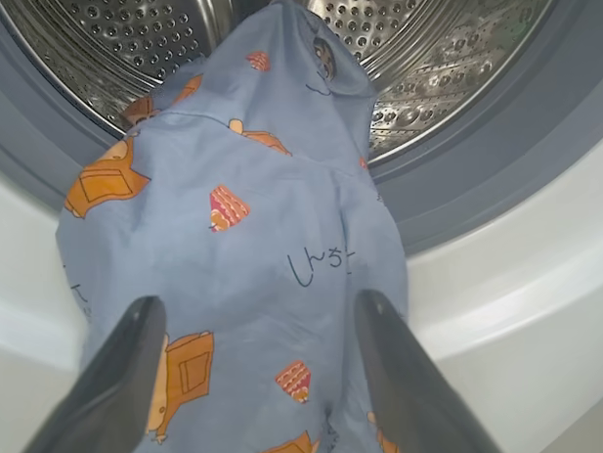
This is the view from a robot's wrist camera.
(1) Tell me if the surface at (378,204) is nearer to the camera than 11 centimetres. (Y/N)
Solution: N.
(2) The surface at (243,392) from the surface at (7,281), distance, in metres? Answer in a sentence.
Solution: A string stretched from the surface at (243,392) to the surface at (7,281) would measure 0.13 metres.
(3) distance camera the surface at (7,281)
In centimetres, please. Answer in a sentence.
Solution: The z-distance from the camera to the surface at (7,281) is 23 centimetres.
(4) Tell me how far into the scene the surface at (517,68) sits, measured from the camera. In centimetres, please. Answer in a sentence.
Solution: Seen from the camera, the surface at (517,68) lies at a depth of 27 centimetres.
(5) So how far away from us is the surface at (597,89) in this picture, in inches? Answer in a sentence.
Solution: The distance from the camera to the surface at (597,89) is 9 inches.
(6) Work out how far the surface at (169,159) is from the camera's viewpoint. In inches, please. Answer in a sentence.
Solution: From where the picture was taken, the surface at (169,159) is about 8 inches away.
